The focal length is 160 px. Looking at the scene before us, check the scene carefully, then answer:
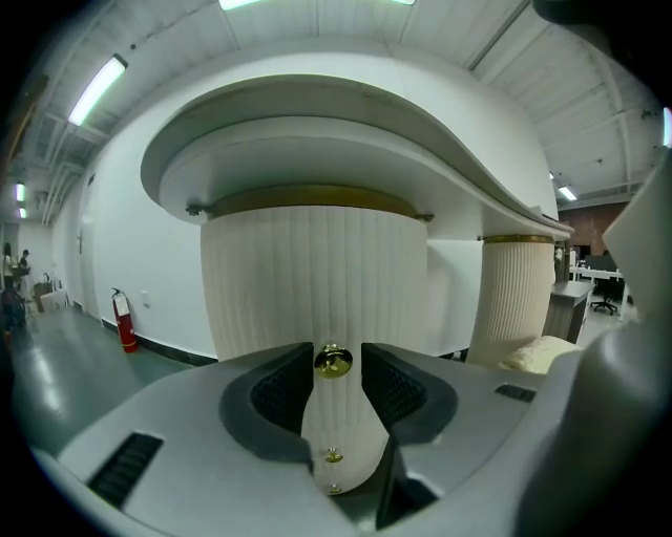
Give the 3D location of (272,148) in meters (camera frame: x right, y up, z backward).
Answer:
(-0.045, 0.082, -0.090)

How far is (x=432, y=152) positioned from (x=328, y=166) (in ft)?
0.27

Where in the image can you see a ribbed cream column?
[314, 273]

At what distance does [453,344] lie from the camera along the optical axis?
756mm

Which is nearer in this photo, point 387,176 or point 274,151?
point 274,151

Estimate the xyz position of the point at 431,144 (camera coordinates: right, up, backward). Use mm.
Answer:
(68, 90, -88)

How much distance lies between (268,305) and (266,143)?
4.34 inches

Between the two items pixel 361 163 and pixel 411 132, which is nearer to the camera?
pixel 411 132

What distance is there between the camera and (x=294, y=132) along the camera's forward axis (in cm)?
9.0

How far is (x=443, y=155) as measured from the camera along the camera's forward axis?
0.10m

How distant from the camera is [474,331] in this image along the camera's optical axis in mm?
496

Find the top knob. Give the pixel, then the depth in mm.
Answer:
[333, 360], 97 mm

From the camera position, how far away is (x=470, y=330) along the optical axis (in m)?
0.76

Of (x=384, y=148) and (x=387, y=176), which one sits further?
(x=387, y=176)

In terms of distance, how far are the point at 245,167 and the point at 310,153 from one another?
55mm

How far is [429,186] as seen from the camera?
0.13 meters

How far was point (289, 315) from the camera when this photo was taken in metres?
0.10

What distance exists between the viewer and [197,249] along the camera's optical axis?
0.65 metres

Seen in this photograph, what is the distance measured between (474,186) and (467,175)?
26 millimetres
